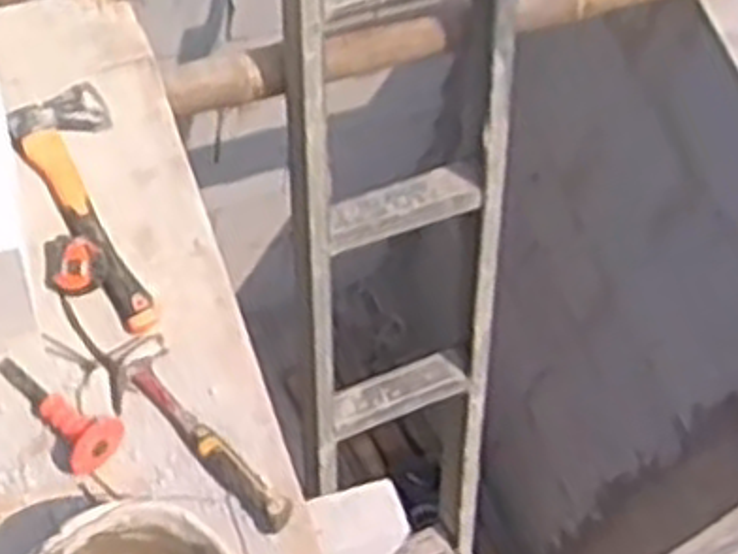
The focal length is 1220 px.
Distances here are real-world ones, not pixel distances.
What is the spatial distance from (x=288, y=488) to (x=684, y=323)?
1034 millimetres

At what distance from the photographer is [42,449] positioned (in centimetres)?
140.2

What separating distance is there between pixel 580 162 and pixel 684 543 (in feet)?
2.569

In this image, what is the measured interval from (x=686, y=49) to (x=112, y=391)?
1.129 meters

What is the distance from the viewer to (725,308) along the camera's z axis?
2.072m

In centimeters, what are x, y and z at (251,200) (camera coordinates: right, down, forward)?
(-28.6, -17.9, 295.1)

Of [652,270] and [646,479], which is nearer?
[652,270]

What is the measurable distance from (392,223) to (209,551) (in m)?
0.801

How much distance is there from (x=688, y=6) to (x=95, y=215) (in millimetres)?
1016

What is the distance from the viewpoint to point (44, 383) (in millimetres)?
1424

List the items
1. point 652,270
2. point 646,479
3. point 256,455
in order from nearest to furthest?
point 256,455, point 652,270, point 646,479

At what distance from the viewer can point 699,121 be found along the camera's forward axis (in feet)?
6.890

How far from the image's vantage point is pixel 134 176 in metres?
1.559

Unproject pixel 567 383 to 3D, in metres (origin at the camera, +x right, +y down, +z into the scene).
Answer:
(0.416, 0.233, 2.672)

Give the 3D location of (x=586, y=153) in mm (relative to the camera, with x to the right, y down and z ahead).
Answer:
(402, -225, 2442)

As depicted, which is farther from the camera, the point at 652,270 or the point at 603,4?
the point at 652,270

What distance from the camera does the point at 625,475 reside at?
100.85 inches

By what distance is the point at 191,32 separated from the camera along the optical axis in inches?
90.77

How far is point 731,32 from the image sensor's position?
6.492ft

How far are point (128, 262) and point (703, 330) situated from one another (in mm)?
1073

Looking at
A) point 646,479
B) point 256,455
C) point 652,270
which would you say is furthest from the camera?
point 646,479

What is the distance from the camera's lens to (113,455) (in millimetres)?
1396
